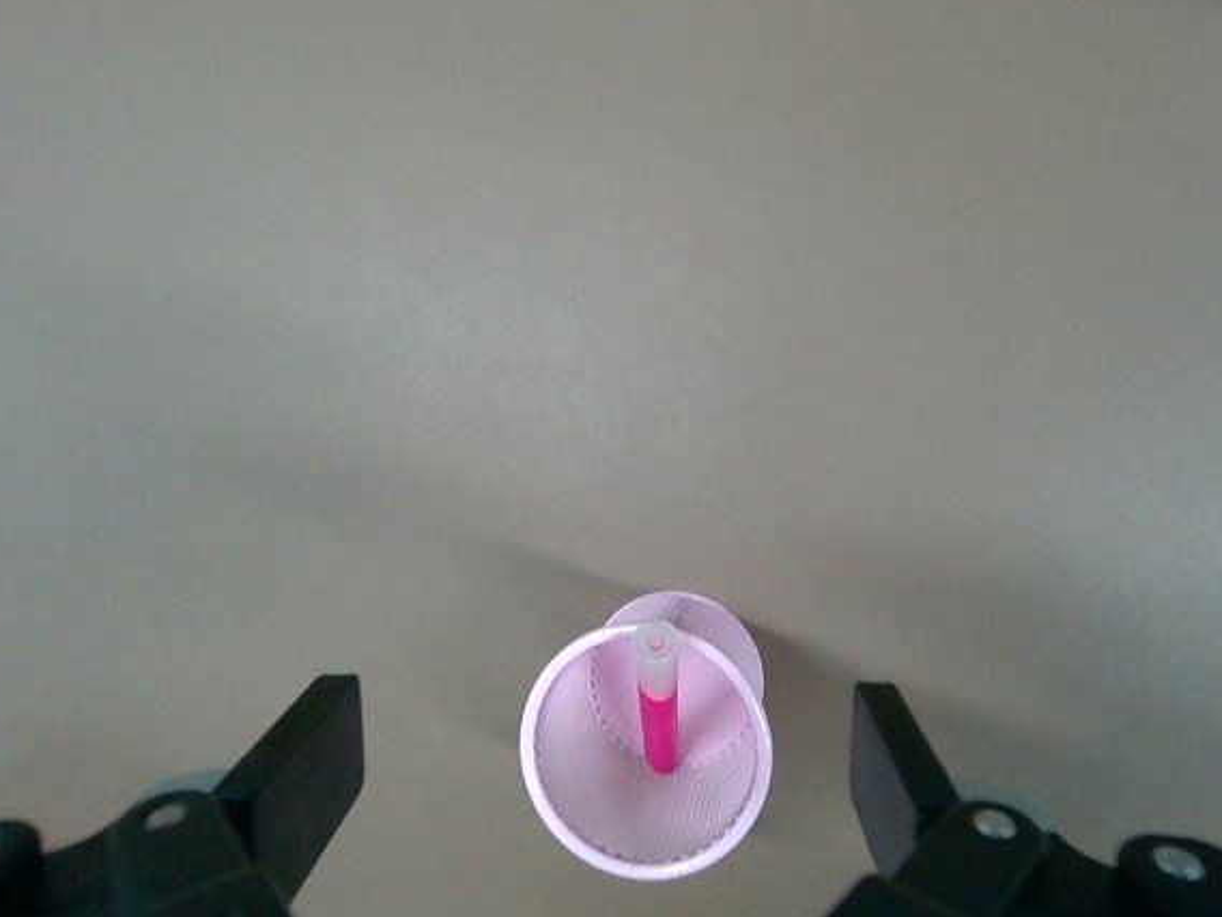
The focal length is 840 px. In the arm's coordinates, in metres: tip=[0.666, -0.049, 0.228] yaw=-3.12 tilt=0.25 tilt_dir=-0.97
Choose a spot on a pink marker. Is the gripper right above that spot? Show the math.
Pink marker: at (657, 640)
Going straight down, the gripper lands at: (684, 636)
Offset right in the image ≈ -0.008 m
Offset up in the image ≈ 0.001 m
Image right, in the arm's axes = (cos(yaw), sin(yaw)) = (cos(-3.12), sin(-3.12)) = (-1.000, -0.022)
Image up, in the arm's axes = (-sin(yaw), cos(yaw)) = (0.022, -1.000)
Move = offset right × image right + offset up × image up = -0.008 × (-1.000, -0.022) + 0.001 × (0.022, -1.000) = (0.008, -0.001) m
Goal = tip + move = (0.666, -0.049) + (0.008, -0.001) = (0.674, -0.050) m
Distance to move = √(0.008² + (-0.001)²) = 0.008 m
Lined up (within 0.02 m)? 0.008 < 0.02, so yes
